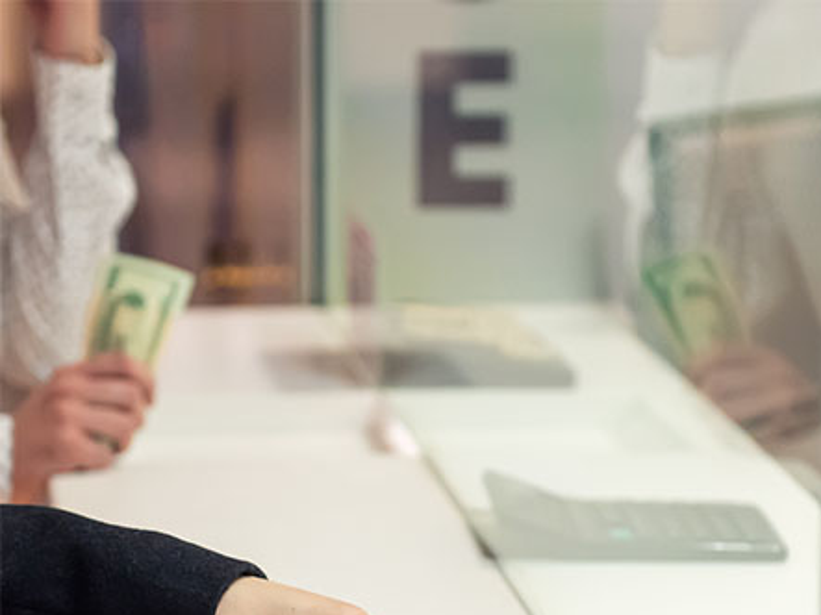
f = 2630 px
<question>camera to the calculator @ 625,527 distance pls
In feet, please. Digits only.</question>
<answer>5.1</answer>
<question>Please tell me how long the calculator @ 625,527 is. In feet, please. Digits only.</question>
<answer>0.6</answer>
